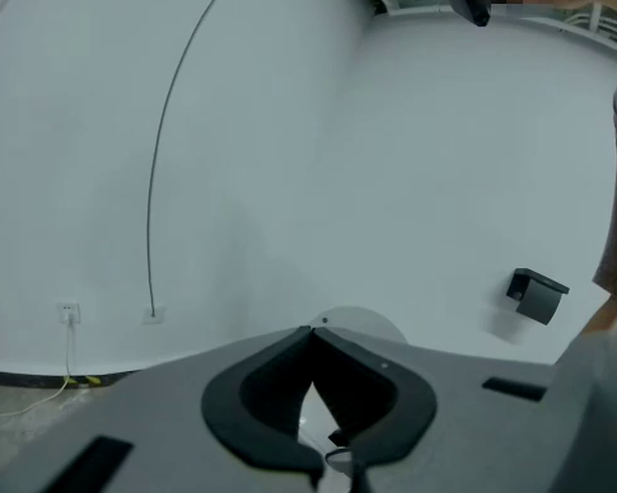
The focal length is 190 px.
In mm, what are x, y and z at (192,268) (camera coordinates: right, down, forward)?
(-491, 98, 747)

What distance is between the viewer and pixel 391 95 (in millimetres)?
786

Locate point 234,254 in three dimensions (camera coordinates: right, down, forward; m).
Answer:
(-0.353, 0.041, 0.888)

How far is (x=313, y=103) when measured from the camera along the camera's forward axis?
88.4 cm

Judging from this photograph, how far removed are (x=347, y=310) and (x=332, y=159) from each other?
77.6cm

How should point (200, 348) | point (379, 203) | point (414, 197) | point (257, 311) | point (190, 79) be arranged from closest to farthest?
point (190, 79) → point (414, 197) → point (379, 203) → point (200, 348) → point (257, 311)

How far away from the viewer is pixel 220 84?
539 millimetres

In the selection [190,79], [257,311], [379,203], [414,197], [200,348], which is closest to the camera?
[190,79]

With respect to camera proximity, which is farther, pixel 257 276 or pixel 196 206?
pixel 257 276

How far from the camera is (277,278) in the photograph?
41.85 inches

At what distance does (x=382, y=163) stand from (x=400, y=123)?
0.23 m

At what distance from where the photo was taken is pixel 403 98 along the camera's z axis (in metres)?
0.75

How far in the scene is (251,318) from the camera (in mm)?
1128

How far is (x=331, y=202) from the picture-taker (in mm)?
922

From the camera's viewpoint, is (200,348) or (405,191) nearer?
(405,191)

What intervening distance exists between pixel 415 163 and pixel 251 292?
41.39 inches

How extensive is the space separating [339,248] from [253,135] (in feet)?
2.05

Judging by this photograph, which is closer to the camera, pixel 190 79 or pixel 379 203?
pixel 190 79

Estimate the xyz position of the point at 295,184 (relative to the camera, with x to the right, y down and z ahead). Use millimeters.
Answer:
(-70, -337, 1013)

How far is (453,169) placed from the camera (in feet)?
1.99

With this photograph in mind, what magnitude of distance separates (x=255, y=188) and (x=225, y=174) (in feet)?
0.52

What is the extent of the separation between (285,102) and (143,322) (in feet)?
3.83

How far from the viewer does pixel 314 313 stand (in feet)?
2.94
